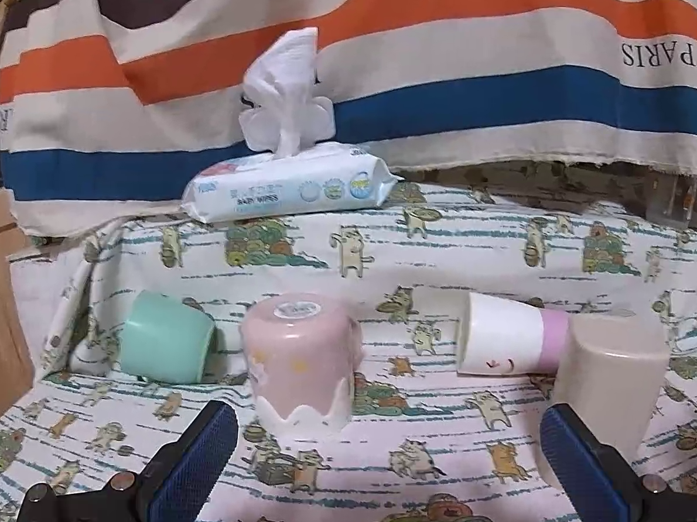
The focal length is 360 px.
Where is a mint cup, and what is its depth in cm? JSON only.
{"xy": [164, 339], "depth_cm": 30.1}
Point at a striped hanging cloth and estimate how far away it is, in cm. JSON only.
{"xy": [388, 39], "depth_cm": 33.4}
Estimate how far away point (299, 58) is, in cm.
29.0
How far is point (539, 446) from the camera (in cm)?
23.9
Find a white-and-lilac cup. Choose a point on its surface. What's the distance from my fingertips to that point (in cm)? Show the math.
Where the fingertips would meet: at (385, 394), depth ≈ 13.1 cm
White-and-lilac cup: at (511, 342), depth ≈ 30.5 cm
Ahead = object depth − fingertip depth = 30.5 − 13.1 = 17.4 cm
Right of the fingertips ≈ 11.1 cm
Down from the fingertips ≈ 0.2 cm
Straight-line distance = √(ahead² + right² + down²) = √(17.4² + 11.1² + 0.2²) = 20.6 cm
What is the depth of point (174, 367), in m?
0.306
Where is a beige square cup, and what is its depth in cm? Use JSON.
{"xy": [608, 383], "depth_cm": 16.6}
